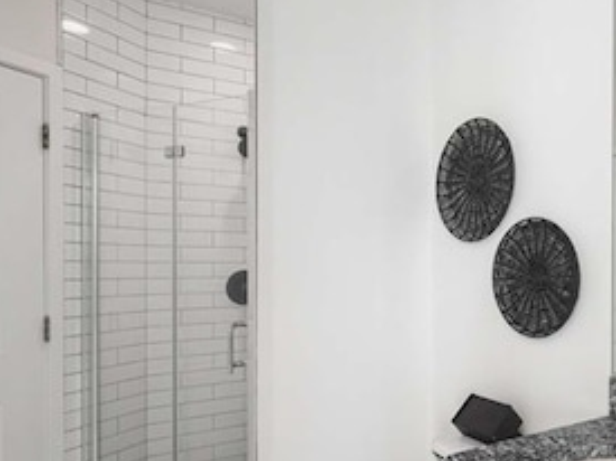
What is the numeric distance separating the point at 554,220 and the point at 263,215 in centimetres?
96

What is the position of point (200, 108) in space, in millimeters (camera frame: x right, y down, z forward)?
(-419, -509, 2703)

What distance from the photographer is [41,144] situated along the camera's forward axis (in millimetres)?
2518

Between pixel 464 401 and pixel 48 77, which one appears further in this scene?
pixel 48 77

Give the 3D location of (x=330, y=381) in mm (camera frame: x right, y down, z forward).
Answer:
(96, 539, 2092)

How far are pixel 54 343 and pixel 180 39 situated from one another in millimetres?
1521

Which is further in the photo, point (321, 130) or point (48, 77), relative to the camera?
point (48, 77)

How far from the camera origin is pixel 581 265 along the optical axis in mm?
1635

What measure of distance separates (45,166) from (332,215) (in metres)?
1.15

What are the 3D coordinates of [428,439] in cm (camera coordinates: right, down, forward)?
(49, 84, 226)

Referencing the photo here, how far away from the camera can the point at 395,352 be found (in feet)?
7.27

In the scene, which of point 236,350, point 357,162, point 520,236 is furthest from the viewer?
point 236,350

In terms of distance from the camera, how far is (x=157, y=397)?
8.97ft

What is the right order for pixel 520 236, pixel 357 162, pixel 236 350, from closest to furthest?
pixel 520 236 < pixel 357 162 < pixel 236 350

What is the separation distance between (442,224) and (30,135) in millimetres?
1570

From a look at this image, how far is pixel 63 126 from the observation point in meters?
2.60

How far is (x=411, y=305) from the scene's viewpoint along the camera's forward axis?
2261 millimetres

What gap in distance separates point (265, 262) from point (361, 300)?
1.26 ft

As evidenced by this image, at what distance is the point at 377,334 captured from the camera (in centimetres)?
219

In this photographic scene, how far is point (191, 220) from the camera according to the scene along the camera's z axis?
105 inches

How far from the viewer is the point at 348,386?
2.12 meters

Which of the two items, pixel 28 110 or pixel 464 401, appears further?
pixel 28 110

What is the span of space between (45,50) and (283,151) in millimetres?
1091
